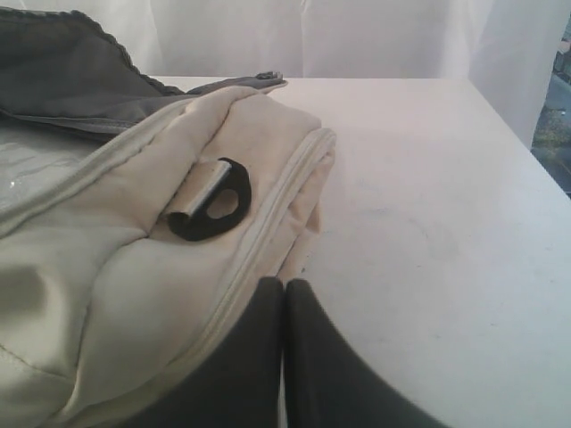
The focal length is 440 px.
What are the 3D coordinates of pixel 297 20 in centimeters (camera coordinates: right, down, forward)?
(2.1, -28.7, 72.4)

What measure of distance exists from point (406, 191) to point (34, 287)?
357 millimetres

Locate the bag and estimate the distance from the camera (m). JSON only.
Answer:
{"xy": [135, 295], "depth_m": 0.161}

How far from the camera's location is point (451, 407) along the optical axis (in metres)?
0.26

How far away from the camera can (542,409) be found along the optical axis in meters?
0.26

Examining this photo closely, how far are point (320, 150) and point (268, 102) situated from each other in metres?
0.05

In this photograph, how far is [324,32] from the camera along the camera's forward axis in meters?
0.74

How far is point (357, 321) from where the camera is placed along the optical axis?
1.019ft

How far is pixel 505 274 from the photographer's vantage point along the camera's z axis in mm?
345

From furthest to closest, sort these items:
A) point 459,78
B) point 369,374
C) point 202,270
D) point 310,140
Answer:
point 459,78 → point 310,140 → point 202,270 → point 369,374

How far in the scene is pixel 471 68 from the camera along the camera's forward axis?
76.8 centimetres

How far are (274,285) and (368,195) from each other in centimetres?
33.9

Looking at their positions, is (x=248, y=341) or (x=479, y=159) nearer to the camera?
(x=248, y=341)

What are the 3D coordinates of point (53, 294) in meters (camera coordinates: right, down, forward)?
(-0.078, 0.034, 0.150)

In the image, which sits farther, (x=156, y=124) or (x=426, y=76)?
(x=426, y=76)

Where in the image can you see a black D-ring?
[210, 203]

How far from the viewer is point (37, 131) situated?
394 millimetres

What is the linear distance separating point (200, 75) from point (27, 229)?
65.9 cm

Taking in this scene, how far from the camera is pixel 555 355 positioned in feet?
0.94
